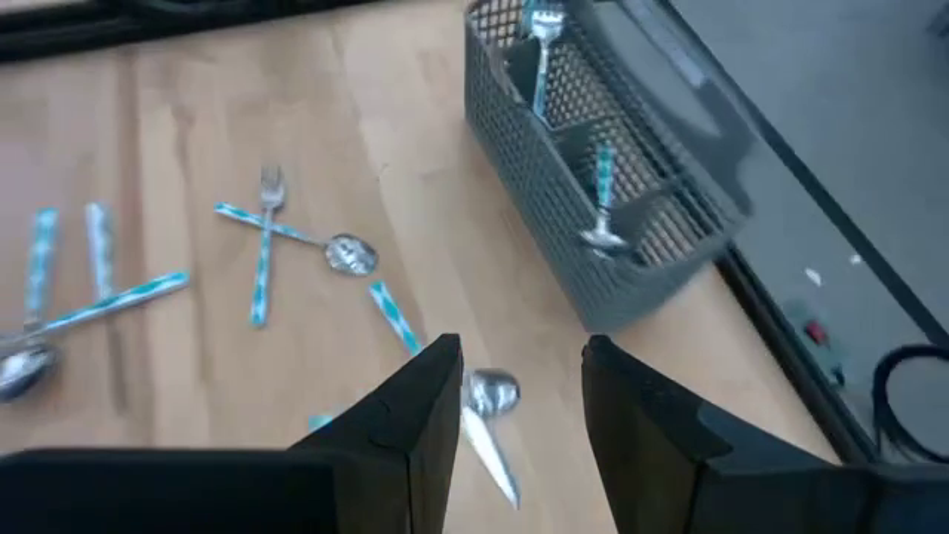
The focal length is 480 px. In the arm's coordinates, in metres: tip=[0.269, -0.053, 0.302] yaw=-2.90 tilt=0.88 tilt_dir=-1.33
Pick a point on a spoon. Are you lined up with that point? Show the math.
Spoon: pixel (485, 393)
Going straight down, the gripper lands at: (492, 491)
Error right in the image ~ -0.005 m
Error up in the image ~ 0.077 m
Image right, in the arm's axes = (cos(yaw), sin(yaw)) = (cos(-2.90), sin(-2.90)) = (-0.971, -0.239)
Image up, in the arm's axes = (-sin(yaw), cos(yaw)) = (0.239, -0.971)
Move = error right * image right + error up * image up = -0.005 * (-0.971, -0.239) + 0.077 * (0.239, -0.971) = (0.023, -0.074) m
Goal = tip + move = (0.269, -0.053) + (0.023, -0.074) = (0.292, -0.127) m
Distance to move = sqrt(0.023**2 + (-0.074)**2) = 0.077 m
Lined up (within 0.02 m)? 0.077 >= 0.02, so no
